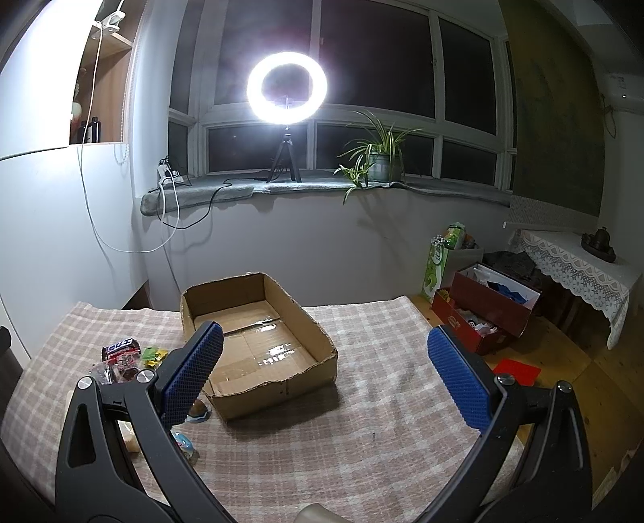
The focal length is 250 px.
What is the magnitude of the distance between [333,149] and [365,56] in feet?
2.358

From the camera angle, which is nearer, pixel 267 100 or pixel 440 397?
pixel 440 397

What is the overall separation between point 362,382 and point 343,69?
164.6cm

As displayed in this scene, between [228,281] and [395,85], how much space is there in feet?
5.291

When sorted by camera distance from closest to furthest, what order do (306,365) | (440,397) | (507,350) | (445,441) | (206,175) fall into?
(445,441)
(440,397)
(306,365)
(507,350)
(206,175)

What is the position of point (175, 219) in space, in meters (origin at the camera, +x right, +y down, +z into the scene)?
(-0.499, -0.115, 0.724)

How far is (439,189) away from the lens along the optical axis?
34.06 inches

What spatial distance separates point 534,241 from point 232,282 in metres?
1.213

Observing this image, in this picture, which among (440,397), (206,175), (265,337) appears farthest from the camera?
(206,175)

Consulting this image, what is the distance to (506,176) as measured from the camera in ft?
5.271

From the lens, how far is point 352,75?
1274 mm

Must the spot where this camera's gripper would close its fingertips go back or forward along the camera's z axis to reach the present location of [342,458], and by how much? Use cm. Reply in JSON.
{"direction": "forward", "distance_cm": 6.5}

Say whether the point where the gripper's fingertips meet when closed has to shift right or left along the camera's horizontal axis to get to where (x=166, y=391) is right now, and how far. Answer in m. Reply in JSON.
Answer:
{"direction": "left", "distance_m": 0.052}

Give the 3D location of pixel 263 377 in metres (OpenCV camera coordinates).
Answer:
(-0.082, 0.169, 0.301)

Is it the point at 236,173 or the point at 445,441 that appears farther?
the point at 236,173

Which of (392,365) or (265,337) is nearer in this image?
(392,365)

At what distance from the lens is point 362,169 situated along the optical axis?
704 mm

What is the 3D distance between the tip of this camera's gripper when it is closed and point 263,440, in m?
0.200

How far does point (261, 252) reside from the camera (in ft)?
2.674

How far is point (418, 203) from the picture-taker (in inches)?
32.84

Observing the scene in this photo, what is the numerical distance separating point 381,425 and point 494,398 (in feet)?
0.761

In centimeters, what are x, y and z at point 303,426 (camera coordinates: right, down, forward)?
(-2.3, 19.8, 23.4)

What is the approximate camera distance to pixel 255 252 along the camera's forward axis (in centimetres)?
81.2

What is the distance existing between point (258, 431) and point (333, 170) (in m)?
1.480

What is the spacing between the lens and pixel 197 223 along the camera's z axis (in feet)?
2.457

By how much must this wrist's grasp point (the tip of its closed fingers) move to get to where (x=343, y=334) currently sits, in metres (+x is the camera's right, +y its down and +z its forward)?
(0.033, 0.099, 0.273)

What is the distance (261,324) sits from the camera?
410mm
